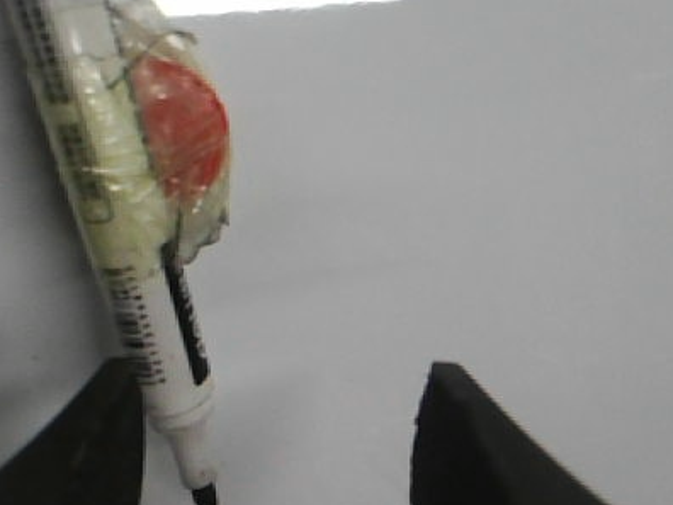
Prompt: Tell me how much more distant point x=349, y=80 is than point x=133, y=68. I need it in centimeters. Use a full sentence.
Response: The depth of point x=349, y=80 exceeds that of point x=133, y=68 by 3.1 cm.

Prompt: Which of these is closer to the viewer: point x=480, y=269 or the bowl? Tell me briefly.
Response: I can't spot any bowl.

Prompt: From this vantage point, how far off is point x=262, y=106 (centimeters)? Tell me briefly.
Response: The z-distance from the camera to point x=262, y=106 is 16.5 cm.

Prompt: Find the taped marker and give the pixel.
Response: x=107, y=172

